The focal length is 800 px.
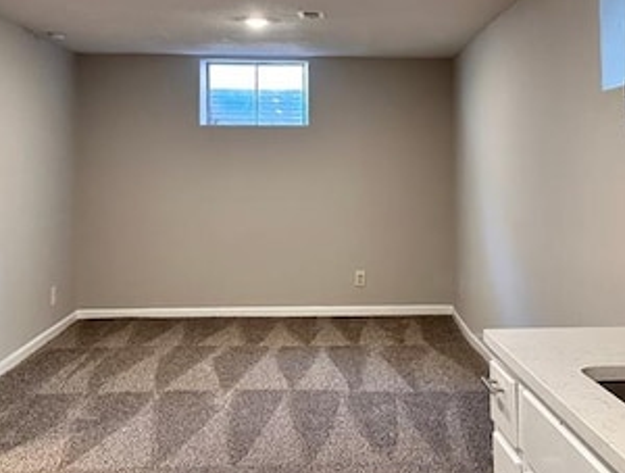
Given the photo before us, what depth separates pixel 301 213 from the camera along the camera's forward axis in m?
6.74

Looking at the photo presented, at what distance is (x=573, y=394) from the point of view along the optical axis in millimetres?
1498

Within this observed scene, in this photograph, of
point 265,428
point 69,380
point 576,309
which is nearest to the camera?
point 576,309

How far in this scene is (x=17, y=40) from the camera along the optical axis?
5.23 meters

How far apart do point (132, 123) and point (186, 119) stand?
44 cm

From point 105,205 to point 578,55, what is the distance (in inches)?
177

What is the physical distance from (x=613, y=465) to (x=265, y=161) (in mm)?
5644

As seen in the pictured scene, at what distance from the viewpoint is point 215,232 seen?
6.76 meters

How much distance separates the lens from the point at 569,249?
3.39 metres

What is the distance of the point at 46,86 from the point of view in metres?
5.87

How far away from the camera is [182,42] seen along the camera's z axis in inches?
229

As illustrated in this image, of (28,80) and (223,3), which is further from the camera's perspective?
(28,80)

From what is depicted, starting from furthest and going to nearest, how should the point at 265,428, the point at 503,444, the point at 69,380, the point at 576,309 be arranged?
the point at 69,380 > the point at 265,428 > the point at 576,309 > the point at 503,444

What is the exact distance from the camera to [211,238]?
677cm

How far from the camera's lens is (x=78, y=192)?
21.9ft

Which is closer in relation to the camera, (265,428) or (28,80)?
(265,428)

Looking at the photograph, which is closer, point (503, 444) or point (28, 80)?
point (503, 444)

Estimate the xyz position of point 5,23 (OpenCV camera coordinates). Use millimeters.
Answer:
(-1885, -1315, 4987)

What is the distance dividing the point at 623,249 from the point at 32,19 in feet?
12.5

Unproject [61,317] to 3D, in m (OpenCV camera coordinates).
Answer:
(-1.91, 0.61, 6.39)

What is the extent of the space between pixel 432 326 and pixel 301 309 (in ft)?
3.71

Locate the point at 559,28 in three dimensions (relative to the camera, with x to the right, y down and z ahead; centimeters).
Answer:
(111, -93, 347)

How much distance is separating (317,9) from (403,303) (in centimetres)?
305
